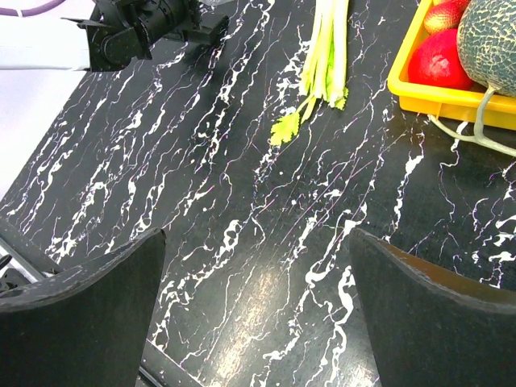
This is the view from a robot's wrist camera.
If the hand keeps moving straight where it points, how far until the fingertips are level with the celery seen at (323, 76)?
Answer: 34.6 cm
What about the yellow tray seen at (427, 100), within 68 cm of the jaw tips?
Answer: Yes
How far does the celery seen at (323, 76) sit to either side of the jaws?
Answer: Right by 9.4 cm
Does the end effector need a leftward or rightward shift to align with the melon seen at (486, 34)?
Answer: Right
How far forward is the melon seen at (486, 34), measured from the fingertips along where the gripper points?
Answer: 19.1 cm
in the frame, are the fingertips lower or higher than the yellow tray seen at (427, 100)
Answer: Lower
